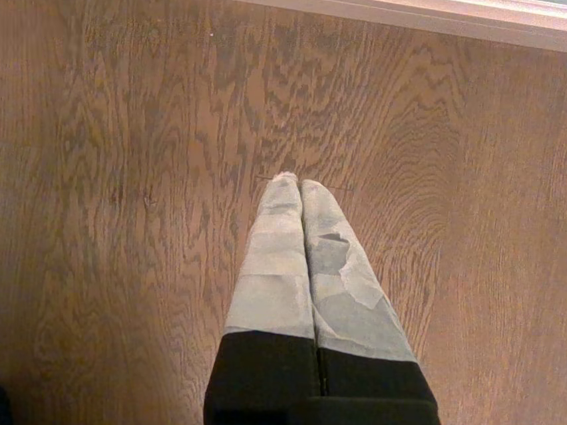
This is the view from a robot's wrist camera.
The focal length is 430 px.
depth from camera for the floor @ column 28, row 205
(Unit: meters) That's 0.536 m.
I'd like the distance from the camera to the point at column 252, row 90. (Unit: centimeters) Around 55.1 cm.
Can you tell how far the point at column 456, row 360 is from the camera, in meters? Its depth is about 0.599 m.
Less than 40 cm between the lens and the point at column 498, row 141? No.
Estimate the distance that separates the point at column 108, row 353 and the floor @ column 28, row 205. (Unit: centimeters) It's about 22.1 cm.
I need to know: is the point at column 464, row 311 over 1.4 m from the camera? No.
